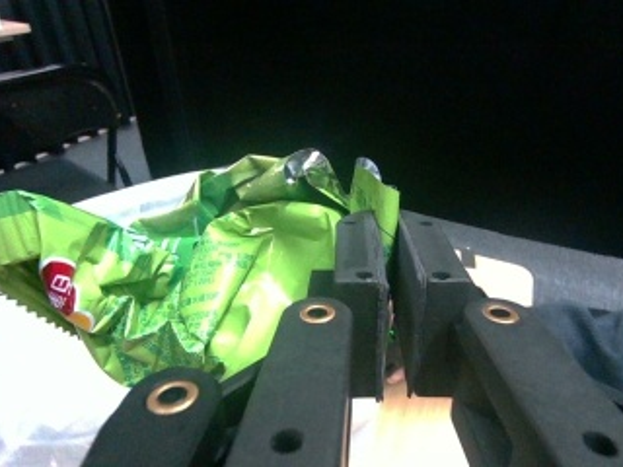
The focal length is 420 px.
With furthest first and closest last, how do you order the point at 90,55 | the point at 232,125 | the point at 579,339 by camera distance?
the point at 90,55
the point at 232,125
the point at 579,339

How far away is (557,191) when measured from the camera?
49.02 inches

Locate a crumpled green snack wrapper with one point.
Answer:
(193, 273)

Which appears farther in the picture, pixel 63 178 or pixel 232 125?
pixel 232 125

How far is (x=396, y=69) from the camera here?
121.1cm

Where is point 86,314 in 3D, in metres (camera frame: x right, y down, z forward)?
(-0.057, 0.021, 0.112)

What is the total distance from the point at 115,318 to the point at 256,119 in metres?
1.43

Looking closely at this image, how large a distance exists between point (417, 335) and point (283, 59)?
4.489ft

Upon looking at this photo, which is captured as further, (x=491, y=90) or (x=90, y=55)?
(x=90, y=55)

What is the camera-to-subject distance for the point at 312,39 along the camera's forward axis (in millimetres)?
1254

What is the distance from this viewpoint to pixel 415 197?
1431 mm

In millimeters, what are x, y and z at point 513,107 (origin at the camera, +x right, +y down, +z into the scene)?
(571, -356, 1151)

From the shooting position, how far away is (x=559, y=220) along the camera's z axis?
1.30m

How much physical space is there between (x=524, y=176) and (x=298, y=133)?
0.74 m

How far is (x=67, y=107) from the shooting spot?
0.96 m

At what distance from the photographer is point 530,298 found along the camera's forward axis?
1.780 feet

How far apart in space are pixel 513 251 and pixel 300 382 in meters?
1.59

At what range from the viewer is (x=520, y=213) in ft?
4.35
